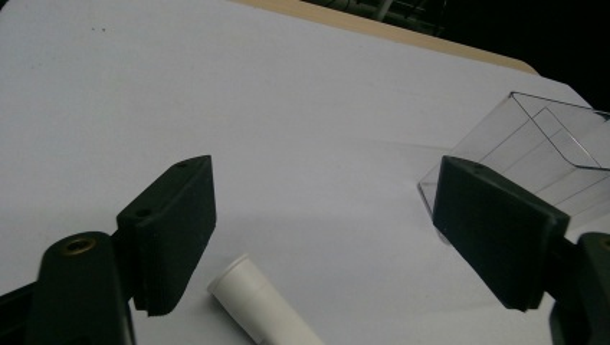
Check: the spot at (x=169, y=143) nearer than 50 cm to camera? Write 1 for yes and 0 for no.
1
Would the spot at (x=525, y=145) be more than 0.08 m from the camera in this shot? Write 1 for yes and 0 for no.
1
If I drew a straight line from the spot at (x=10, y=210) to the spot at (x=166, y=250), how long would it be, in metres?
0.146 m
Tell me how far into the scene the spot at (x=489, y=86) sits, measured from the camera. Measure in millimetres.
459 mm
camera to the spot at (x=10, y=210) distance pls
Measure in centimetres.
15.7 cm
